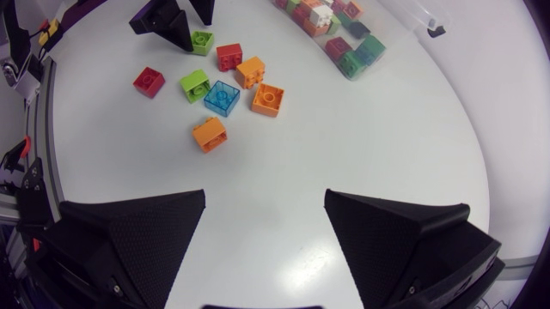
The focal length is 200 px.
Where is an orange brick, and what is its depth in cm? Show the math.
Position in the image: (268, 98)
Edge pixels: (254, 96), (280, 104)
Span in pixels = sqrt((280 - 254)^2 + (104 - 96)^2) = 27 px
Actual span: about 3.2 cm
Depth = focal length * actual span / span in pixels = 200 * 3.2 / 27 = 23.7 cm
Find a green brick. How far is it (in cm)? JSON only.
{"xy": [201, 38], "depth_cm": 24.5}
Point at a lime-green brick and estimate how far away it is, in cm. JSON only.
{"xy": [195, 84], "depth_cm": 20.8}
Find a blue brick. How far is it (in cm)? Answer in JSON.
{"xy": [222, 97], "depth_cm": 22.2}
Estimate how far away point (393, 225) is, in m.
0.05
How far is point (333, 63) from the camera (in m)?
0.29
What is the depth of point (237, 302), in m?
0.17
